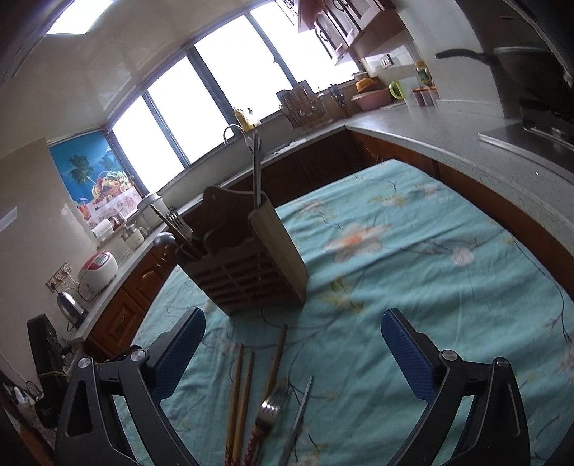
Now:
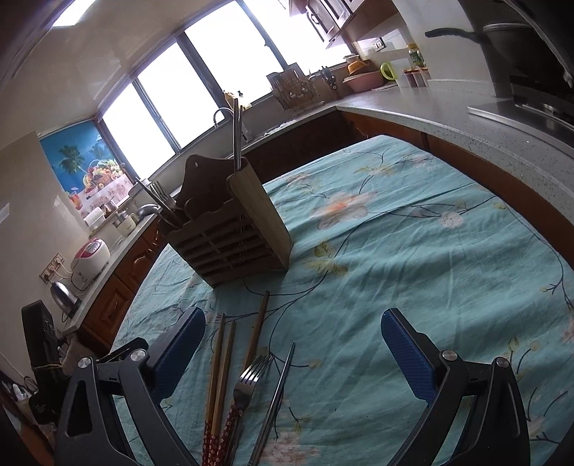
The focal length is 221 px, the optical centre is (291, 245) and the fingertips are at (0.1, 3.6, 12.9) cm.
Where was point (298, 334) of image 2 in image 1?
[316, 368]
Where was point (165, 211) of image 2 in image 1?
[182, 240]
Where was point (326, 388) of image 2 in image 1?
[343, 418]
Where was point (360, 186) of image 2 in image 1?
[373, 218]
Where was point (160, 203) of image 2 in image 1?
[175, 231]
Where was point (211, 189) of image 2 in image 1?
[228, 220]
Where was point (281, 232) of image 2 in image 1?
[299, 268]
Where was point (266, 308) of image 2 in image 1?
[284, 340]
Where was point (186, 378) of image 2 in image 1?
[204, 403]
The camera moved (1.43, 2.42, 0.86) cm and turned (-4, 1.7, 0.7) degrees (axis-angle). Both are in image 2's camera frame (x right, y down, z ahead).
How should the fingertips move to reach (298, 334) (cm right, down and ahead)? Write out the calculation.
In image 1: (316, 368)
Lens distortion: too large to triangulate
Depth by eye ~ 19.1 cm
Right of the camera ~ 0.7 cm
Down from the camera ~ 8.2 cm
From the fingertips = (right, down, depth) - fingertips = (0.7, 8.2, 19.1) - (0.1, 3.6, 12.9) = (0.6, 4.6, 6.2) cm
Between the fingers? no
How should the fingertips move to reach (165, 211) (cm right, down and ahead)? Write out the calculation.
In image 1: (182, 240)
Lens distortion: too large to triangulate
Depth by eye ~ 27.4 cm
Right of the camera ~ -17.7 cm
Down from the camera ~ -4.8 cm
From the fingertips = (right, down, depth) - fingertips = (-17.7, -4.8, 27.4) - (0.1, 3.6, 12.9) = (-17.8, -8.4, 14.5) cm
Between the fingers? no
